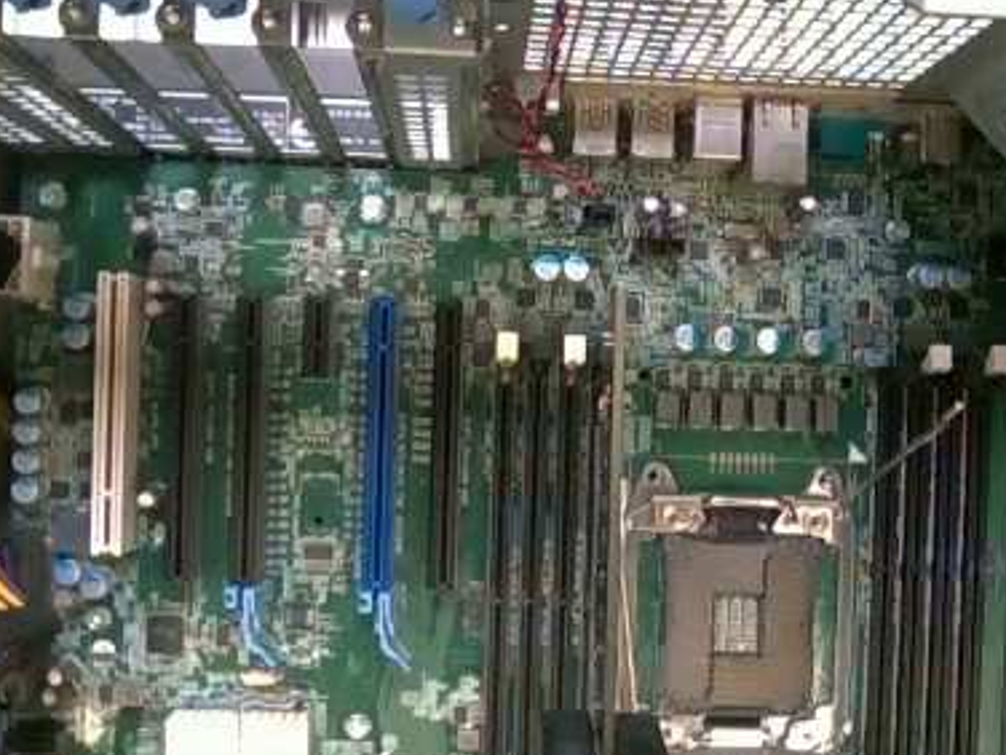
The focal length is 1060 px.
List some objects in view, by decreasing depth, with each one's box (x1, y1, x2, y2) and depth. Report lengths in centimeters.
1. black memory slot: [575, 345, 610, 709]; 33.9 cm
2. black memory slot: [548, 367, 586, 709]; 33.6 cm
3. blue expansion slot: [359, 295, 412, 669]; 33.1 cm
4. black memory slot: [428, 300, 463, 589]; 33.1 cm
5. black memory slot: [230, 297, 268, 584]; 32.9 cm
6. black memory slot: [300, 295, 332, 378]; 32.8 cm
7. black memory slot: [166, 295, 206, 581]; 32.7 cm
8. white expansion slot: [91, 270, 144, 557]; 31.8 cm

